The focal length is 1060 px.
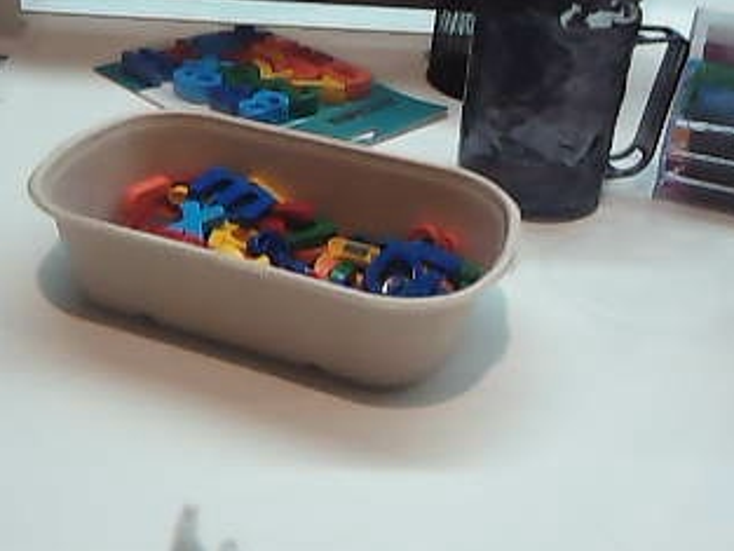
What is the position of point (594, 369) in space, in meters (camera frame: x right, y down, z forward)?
(0.086, 0.035, 0.419)

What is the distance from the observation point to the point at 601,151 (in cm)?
50.9

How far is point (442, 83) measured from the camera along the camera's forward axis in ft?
2.128

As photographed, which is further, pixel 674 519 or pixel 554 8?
pixel 554 8

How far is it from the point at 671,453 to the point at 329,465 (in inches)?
4.67

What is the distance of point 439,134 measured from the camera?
1.934 feet

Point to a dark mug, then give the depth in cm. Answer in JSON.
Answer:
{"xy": [549, 99], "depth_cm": 48.6}

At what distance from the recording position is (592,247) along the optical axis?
498 mm

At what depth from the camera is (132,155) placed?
1.501 feet

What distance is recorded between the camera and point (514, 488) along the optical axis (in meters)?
0.358

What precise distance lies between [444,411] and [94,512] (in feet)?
0.414

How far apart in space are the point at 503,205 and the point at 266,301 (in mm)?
106

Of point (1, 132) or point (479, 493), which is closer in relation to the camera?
point (479, 493)

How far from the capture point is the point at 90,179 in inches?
17.28

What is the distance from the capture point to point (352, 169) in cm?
45.0

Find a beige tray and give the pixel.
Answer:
(270, 252)

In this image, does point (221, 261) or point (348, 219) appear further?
point (348, 219)

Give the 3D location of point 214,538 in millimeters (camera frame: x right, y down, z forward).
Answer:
(-46, 78, 327)

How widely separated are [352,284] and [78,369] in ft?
0.347
